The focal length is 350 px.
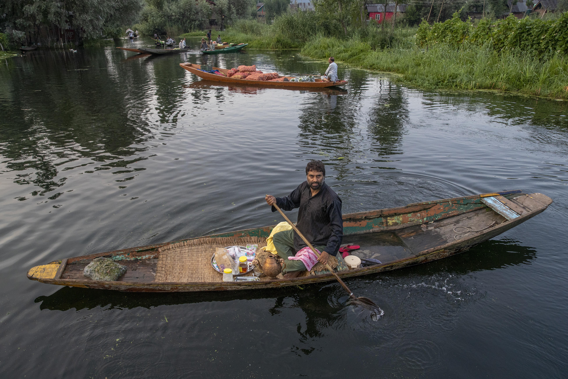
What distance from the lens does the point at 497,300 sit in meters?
4.40

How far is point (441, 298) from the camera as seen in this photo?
14.6 feet

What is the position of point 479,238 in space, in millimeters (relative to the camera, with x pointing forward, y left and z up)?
(4918, -2719, -682)

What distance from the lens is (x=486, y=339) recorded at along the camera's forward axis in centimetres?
386

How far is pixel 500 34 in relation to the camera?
1469 cm

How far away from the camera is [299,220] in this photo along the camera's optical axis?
4785 mm

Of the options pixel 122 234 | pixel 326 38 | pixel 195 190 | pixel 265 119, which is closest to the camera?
pixel 122 234

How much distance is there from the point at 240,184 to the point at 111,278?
3406 millimetres

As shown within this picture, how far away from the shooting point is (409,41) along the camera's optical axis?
71.5 feet

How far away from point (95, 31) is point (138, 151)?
1224 inches

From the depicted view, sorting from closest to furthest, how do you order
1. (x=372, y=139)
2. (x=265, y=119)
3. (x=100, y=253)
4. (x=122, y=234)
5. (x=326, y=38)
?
(x=100, y=253) → (x=122, y=234) → (x=372, y=139) → (x=265, y=119) → (x=326, y=38)

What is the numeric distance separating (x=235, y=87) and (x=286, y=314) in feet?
48.6

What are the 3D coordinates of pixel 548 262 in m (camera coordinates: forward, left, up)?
(5.00, -3.74, -1.03)

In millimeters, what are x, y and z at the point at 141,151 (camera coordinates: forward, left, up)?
(8953, 3616, 950)

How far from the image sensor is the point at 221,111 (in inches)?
509

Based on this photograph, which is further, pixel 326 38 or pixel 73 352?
pixel 326 38

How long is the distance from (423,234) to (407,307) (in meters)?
1.56

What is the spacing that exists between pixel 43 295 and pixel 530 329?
5.83m

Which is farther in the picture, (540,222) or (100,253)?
(540,222)

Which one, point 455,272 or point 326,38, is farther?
point 326,38

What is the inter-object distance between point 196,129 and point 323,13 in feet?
75.6

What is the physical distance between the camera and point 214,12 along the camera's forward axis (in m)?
54.2

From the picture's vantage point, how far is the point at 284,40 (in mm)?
33344
